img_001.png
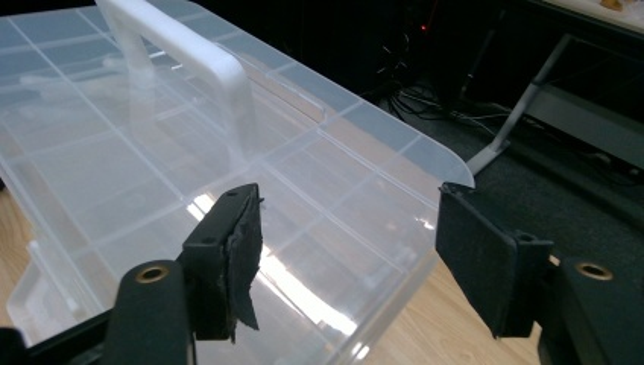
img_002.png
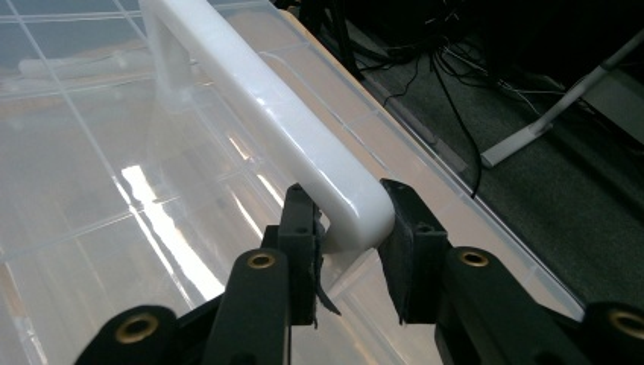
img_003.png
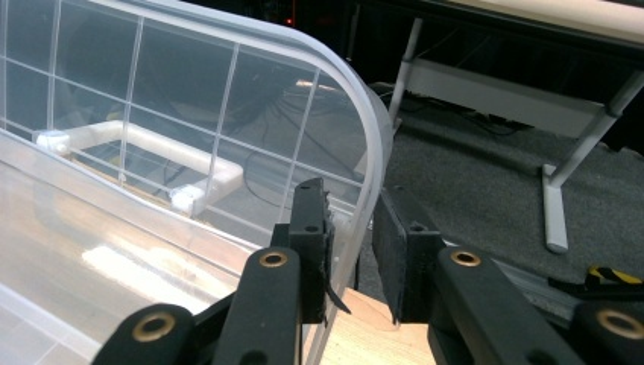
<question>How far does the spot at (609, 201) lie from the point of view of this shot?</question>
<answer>139 centimetres.</answer>
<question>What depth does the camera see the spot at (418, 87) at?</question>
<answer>141 centimetres.</answer>
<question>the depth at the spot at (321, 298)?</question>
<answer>8 centimetres.</answer>
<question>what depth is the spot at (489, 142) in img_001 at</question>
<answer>166 centimetres.</answer>
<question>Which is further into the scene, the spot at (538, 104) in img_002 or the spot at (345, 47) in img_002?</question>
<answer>The spot at (538, 104) in img_002.</answer>
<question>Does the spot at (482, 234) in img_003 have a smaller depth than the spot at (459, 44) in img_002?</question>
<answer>Yes.</answer>
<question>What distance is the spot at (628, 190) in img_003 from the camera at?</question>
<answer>145 centimetres.</answer>
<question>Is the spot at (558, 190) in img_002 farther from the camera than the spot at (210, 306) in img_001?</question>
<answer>Yes.</answer>
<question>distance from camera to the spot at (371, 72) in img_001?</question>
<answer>161 centimetres.</answer>
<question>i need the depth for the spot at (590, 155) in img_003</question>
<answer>161 centimetres.</answer>
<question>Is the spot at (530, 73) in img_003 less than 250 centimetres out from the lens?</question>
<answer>Yes.</answer>
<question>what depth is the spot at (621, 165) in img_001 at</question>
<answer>157 centimetres.</answer>
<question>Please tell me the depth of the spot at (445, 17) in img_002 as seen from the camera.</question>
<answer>152 centimetres.</answer>
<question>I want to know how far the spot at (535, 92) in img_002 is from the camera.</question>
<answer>160 centimetres.</answer>
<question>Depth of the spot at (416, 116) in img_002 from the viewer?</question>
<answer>141 centimetres.</answer>
